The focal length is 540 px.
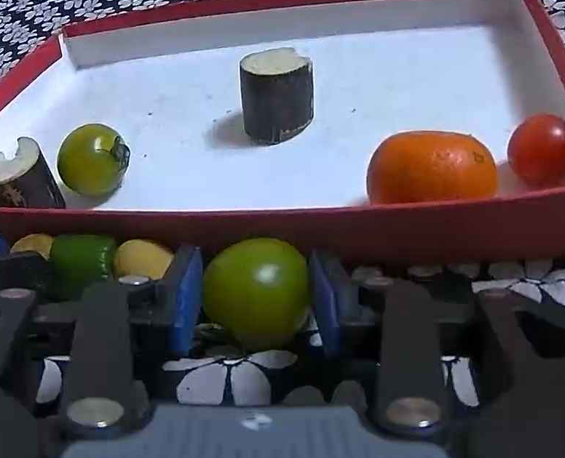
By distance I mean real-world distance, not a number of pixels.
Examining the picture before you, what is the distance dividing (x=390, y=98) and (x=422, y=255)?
0.374 ft

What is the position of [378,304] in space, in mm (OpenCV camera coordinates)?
(18, 15, 102)

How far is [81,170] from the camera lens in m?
0.239

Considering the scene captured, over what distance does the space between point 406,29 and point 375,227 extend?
18.8 centimetres

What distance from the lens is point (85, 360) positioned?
0.234 feet

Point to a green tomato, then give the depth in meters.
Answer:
[256,288], 0.142 meters

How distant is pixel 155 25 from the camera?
0.342 metres

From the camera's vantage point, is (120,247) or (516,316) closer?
(516,316)

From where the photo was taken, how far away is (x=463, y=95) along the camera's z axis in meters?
0.251

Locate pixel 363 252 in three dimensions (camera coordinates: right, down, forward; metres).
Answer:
(0.026, 0.008, 0.177)

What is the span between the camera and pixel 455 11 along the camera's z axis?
294 mm

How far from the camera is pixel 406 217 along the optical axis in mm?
164

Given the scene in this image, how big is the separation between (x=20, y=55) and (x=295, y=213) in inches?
17.21

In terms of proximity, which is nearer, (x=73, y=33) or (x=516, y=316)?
(x=516, y=316)

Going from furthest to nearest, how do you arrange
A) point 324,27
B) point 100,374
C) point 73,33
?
point 73,33
point 324,27
point 100,374

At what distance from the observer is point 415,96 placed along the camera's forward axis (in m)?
0.258

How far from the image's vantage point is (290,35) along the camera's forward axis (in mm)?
327

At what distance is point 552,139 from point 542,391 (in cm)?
15.1
